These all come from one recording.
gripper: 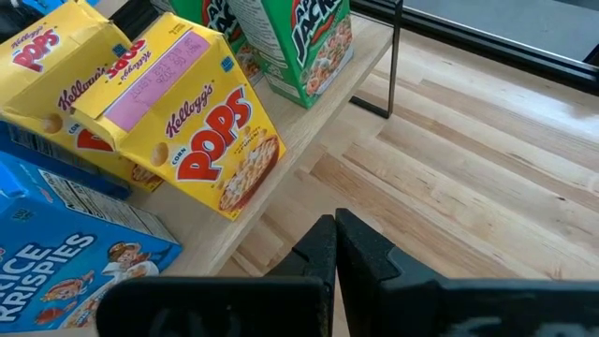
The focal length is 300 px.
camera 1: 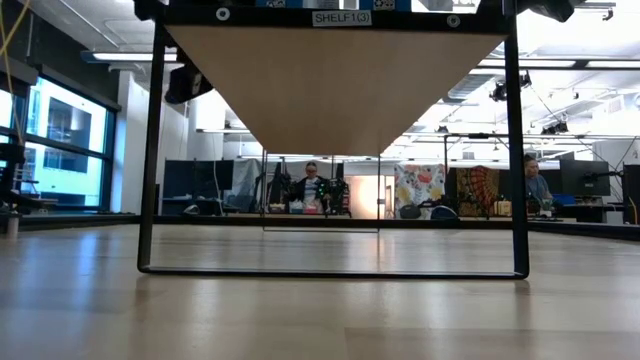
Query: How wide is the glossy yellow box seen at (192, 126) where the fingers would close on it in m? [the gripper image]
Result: 0.070 metres.
